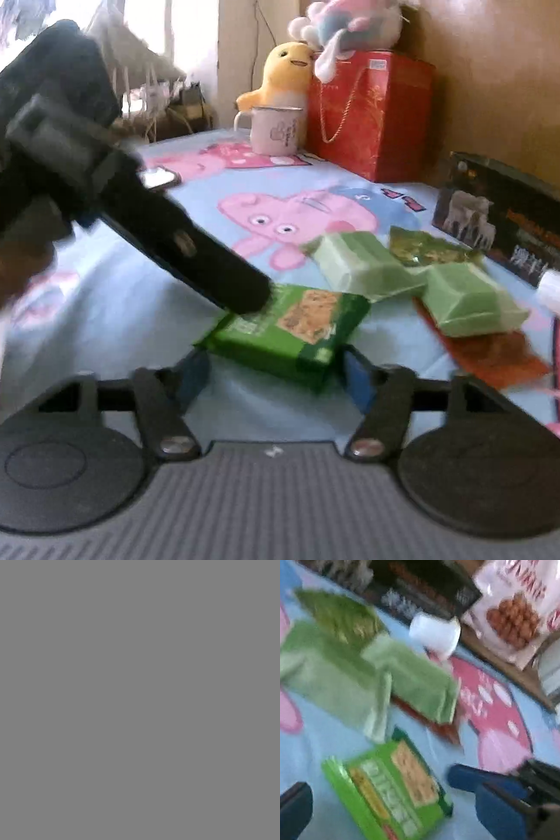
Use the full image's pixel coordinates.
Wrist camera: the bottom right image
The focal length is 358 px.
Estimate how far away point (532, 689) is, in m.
0.62
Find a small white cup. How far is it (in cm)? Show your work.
Pixel: (435, 632)
Edge pixels: (409, 632), (458, 640)
Size in pixels = √((458 − 409)² + (640 − 632)²) = 50 px
Actual size ≈ 5.4 cm
Depth = focal length × actual size / size in pixels = 358 × 5.4 / 50 = 38.7 cm
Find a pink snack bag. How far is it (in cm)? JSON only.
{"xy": [528, 592], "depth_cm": 52.1}
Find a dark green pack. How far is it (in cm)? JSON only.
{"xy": [342, 613], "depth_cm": 28.3}
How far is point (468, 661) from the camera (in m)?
0.47
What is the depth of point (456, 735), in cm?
31.6
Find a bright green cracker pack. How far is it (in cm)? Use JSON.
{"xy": [390, 798], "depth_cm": 18.5}
